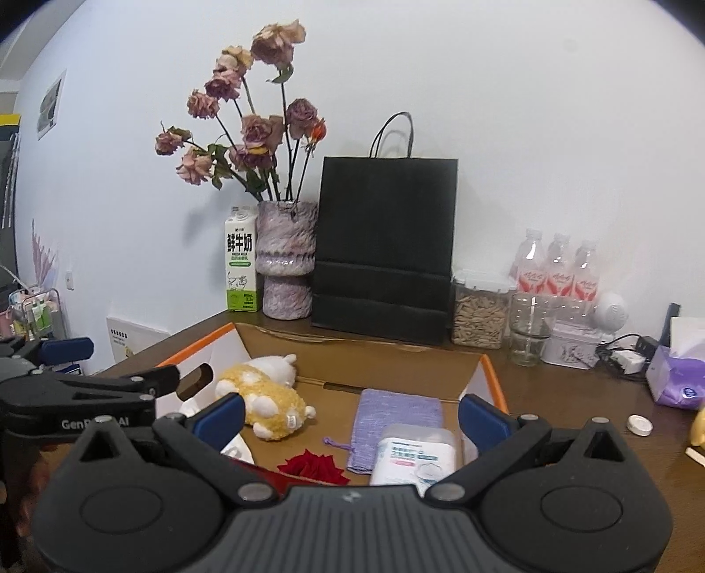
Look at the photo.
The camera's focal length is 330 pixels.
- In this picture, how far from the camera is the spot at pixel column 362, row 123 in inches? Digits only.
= 23.9
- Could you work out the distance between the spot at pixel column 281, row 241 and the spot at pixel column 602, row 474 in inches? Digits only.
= 24.2
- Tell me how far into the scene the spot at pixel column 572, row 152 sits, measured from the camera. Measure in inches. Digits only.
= 19.3
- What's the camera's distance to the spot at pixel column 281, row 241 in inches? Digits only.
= 23.9
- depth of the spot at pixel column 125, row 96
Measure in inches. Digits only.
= 29.9
